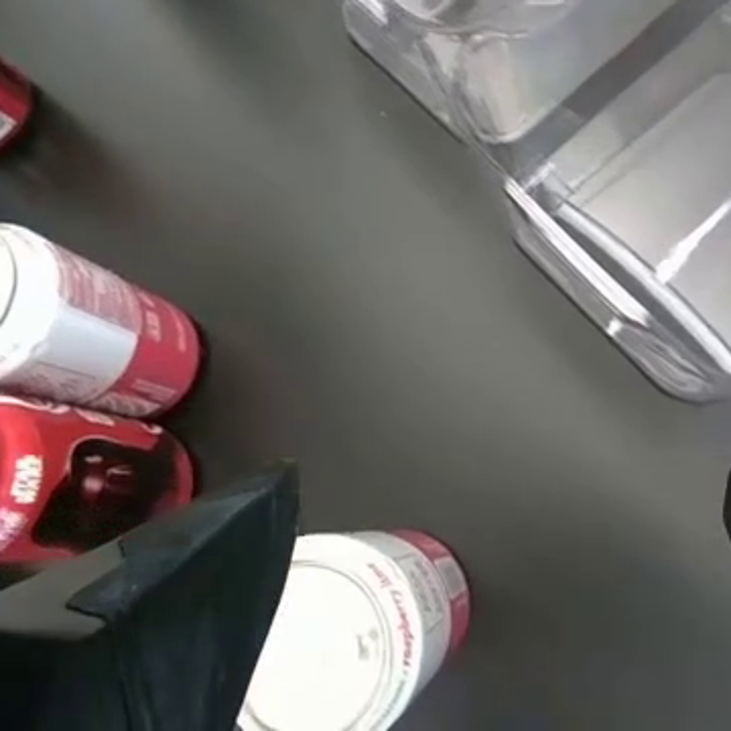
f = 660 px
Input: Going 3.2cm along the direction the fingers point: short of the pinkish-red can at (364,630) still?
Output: Yes.
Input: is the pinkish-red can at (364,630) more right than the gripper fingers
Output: No.
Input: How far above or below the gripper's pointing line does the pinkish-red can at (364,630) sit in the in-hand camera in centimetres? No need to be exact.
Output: Moving 9cm down aligns it.
